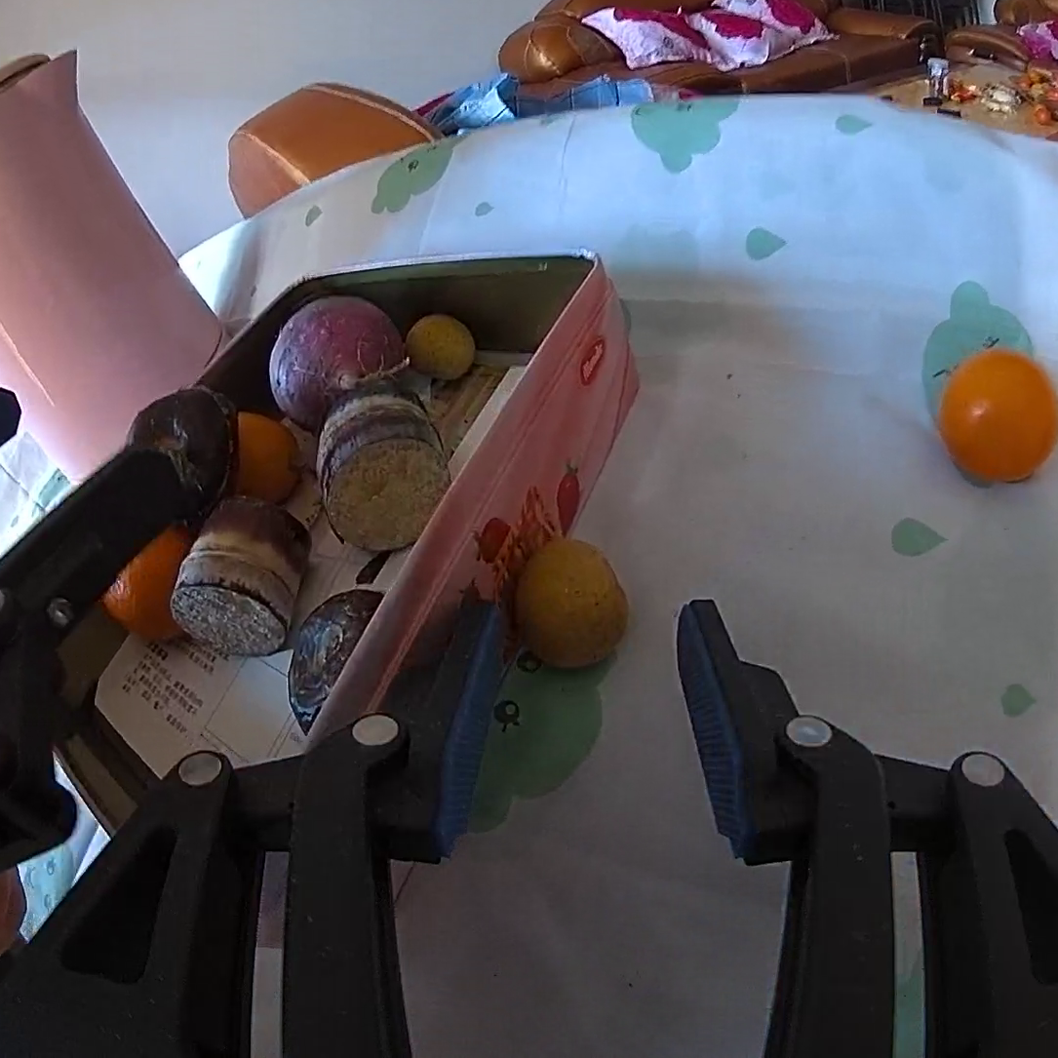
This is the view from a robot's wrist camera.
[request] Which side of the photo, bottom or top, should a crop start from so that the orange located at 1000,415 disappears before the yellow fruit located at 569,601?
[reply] top
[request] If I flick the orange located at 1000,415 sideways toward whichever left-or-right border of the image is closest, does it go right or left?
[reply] right
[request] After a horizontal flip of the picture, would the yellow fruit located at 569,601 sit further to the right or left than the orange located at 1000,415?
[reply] right
